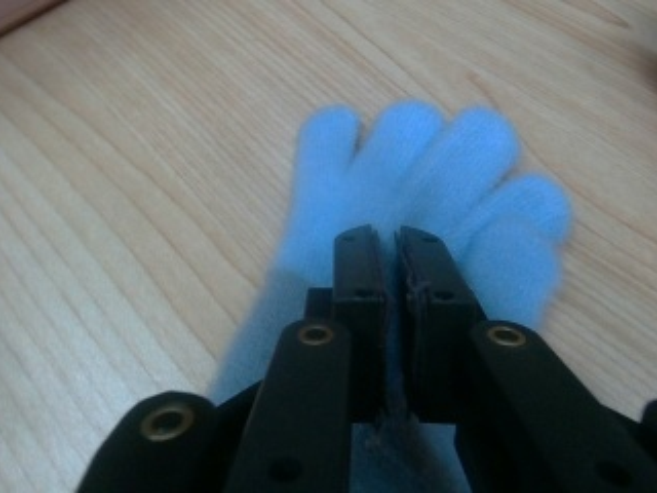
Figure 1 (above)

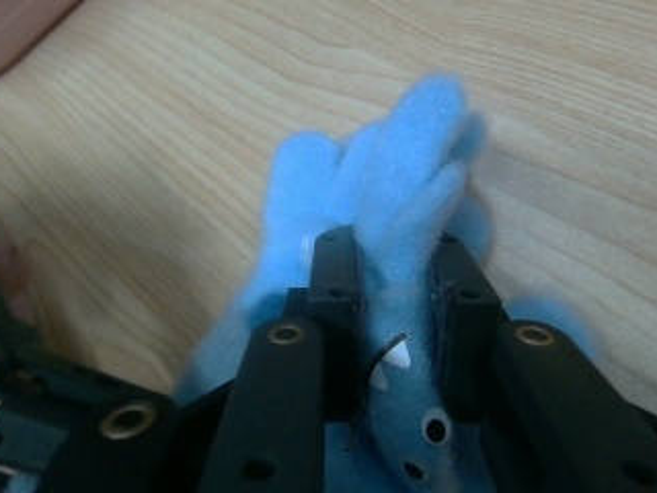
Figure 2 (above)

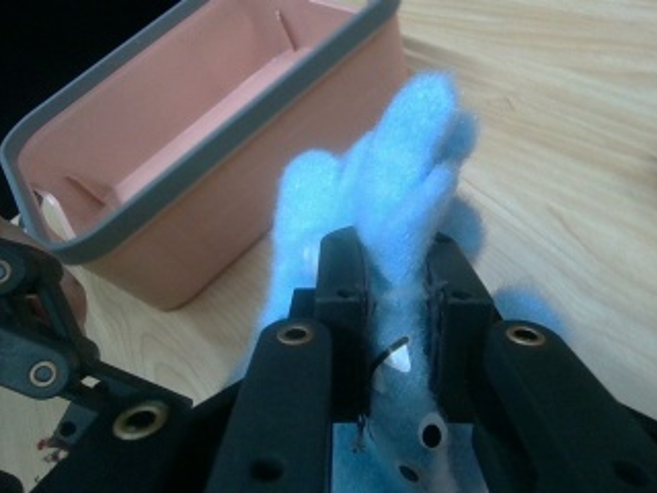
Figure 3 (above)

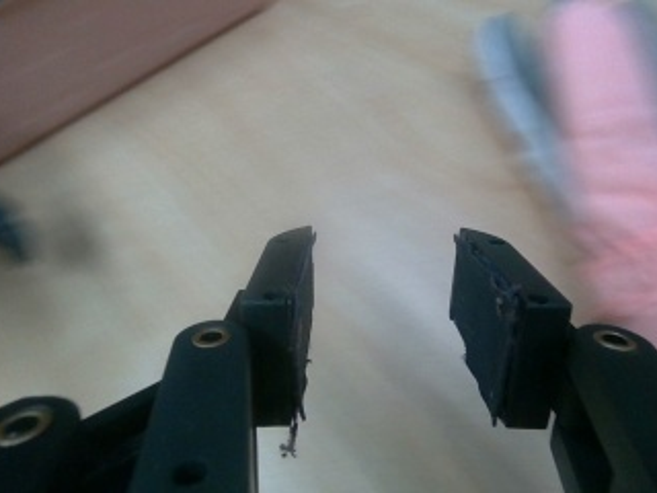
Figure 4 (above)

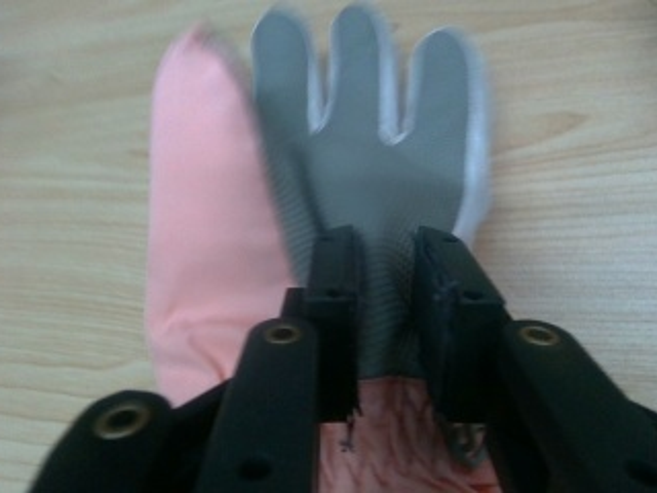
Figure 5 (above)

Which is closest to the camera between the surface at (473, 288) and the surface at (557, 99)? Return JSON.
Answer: {"result": "surface at (473, 288)"}
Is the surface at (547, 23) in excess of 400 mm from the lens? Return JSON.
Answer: {"result": false}
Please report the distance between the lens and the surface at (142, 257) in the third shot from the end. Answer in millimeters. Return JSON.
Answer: {"result_mm": 253}
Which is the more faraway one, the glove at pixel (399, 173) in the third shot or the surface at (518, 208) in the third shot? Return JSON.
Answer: {"result": "surface at (518, 208) in the third shot"}
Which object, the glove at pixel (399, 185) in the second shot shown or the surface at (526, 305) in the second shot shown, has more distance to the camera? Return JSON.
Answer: {"result": "surface at (526, 305) in the second shot shown"}
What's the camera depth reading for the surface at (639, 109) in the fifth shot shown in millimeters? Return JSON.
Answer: {"result_mm": 151}
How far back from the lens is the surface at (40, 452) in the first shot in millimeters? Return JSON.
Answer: {"result_mm": 102}
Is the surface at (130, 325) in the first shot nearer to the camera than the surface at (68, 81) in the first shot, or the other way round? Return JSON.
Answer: {"result": "surface at (130, 325) in the first shot"}
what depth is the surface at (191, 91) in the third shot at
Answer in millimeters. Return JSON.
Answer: {"result_mm": 404}
